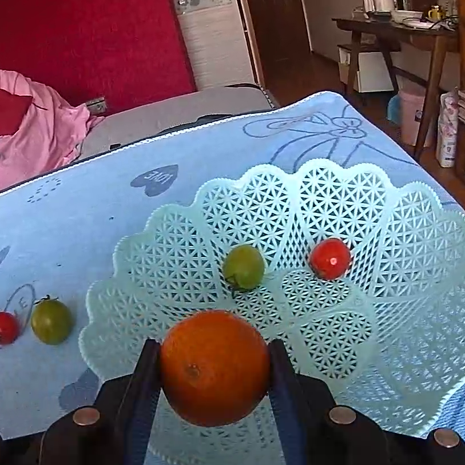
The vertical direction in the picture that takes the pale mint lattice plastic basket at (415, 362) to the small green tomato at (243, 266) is up.
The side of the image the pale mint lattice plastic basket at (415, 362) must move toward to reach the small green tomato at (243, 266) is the left.
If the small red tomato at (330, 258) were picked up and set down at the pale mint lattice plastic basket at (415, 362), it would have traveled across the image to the right.
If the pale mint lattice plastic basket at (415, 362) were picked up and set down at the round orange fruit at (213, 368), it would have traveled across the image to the left.
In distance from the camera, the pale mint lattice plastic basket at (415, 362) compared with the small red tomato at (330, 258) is closer.
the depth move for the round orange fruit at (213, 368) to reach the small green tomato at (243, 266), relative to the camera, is farther
